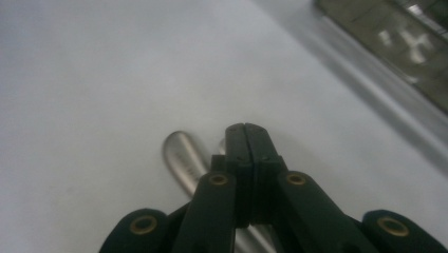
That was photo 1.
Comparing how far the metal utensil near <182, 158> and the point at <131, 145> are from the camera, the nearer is the metal utensil near <182, 158>.
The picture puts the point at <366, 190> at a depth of 10.7 cm.
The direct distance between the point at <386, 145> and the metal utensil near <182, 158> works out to 10.0 cm.
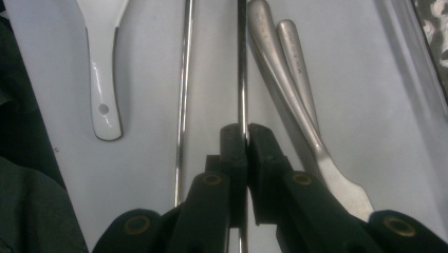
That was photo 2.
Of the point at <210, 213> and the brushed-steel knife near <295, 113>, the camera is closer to the point at <210, 213>.
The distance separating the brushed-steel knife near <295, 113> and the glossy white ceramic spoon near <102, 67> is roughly 12.4 cm.
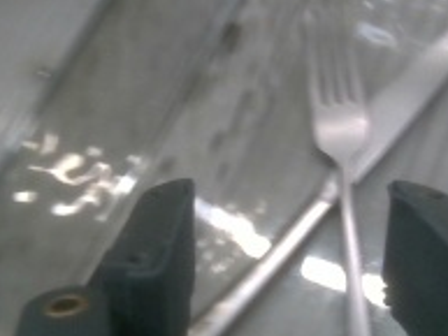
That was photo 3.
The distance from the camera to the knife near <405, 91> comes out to 22.4 cm.
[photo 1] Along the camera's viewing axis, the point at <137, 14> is 15.0 cm out.
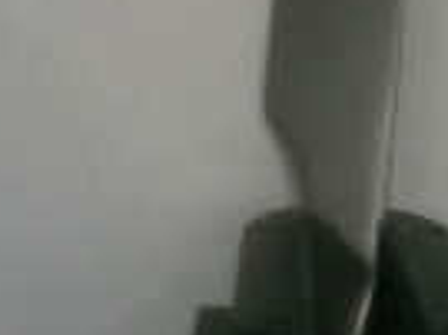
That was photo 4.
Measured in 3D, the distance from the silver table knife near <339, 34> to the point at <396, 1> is 1.1 cm.
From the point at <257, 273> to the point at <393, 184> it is 2.9 cm.
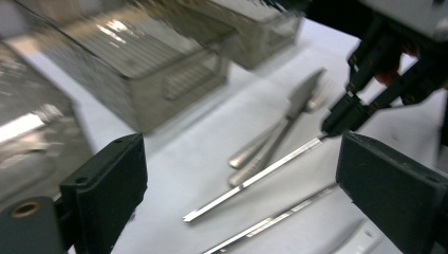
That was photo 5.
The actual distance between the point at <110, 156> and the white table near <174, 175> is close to 15.2 cm.
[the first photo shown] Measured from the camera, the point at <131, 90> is 13.4 cm away.
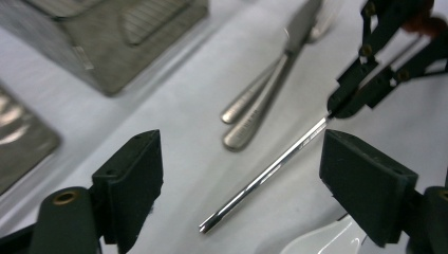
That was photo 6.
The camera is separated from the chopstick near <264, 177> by 17.2 cm.
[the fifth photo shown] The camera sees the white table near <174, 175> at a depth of 22.0 cm.
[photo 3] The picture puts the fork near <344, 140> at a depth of 21.5 cm.
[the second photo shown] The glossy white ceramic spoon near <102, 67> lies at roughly 13.7 cm from the camera.
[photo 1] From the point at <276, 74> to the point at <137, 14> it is 9.9 cm.
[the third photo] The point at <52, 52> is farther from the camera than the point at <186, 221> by 18.8 cm.
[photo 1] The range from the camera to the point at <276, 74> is 12.9 cm.
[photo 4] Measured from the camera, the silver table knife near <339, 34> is 9.6 cm away.
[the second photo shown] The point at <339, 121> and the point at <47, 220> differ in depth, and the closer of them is the point at <339, 121>.
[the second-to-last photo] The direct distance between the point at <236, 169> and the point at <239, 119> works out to 7.3 cm.
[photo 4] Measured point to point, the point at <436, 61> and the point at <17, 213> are 6.9 cm apart.
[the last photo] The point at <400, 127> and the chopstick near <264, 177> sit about 13.3 cm from each other.
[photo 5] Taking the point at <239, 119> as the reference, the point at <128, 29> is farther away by 12.3 cm.
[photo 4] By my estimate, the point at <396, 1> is 10.0 cm from the camera.
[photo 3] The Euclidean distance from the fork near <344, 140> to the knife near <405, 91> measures 3.8 cm.
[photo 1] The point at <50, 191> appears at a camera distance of 12.0 cm.
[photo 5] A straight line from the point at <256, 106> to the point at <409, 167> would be 23.9 cm long.
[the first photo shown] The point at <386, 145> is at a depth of 11.2 cm.
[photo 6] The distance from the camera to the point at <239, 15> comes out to 26.1 cm.
